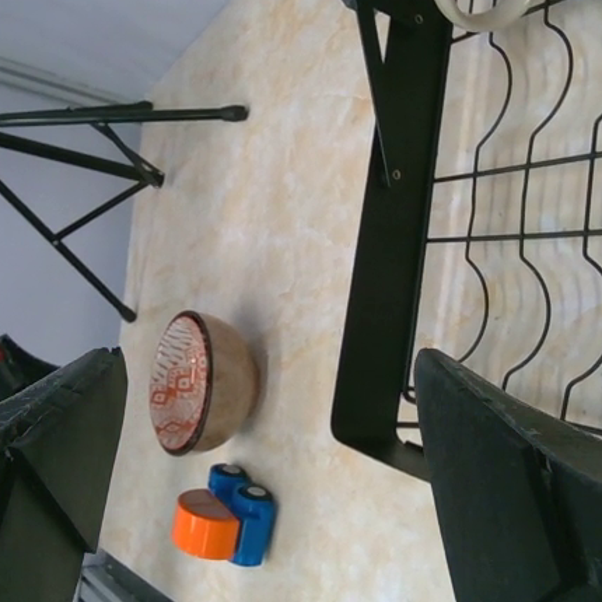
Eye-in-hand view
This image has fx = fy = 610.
> How far must the fingertips go to be at the bowl near 221,381? (in centimetres) Reply in plain English.
The bowl near 221,381 is located 35.8 centimeters from the end effector's fingertips.
